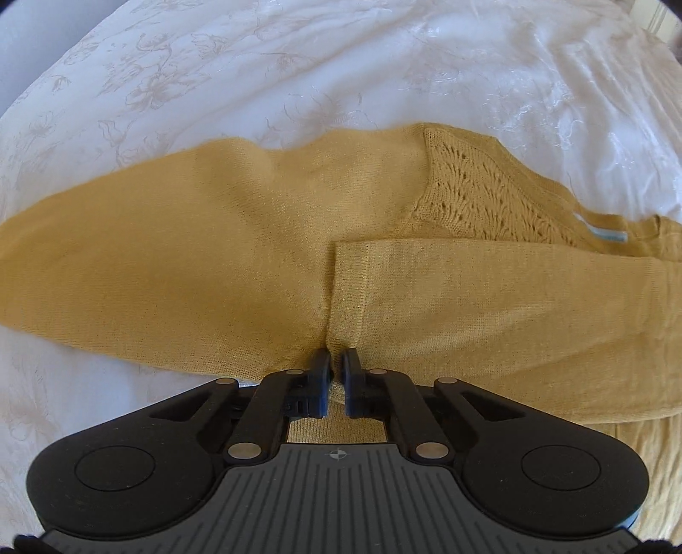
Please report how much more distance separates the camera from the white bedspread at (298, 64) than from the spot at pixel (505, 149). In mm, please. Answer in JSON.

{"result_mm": 34}

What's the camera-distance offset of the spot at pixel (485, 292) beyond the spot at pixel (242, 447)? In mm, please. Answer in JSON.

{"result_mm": 88}

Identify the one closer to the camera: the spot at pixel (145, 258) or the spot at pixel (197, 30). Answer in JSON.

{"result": "spot at pixel (145, 258)"}

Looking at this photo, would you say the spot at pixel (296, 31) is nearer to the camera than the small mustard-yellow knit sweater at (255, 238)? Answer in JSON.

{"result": false}

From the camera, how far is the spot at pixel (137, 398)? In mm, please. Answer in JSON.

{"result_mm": 131}

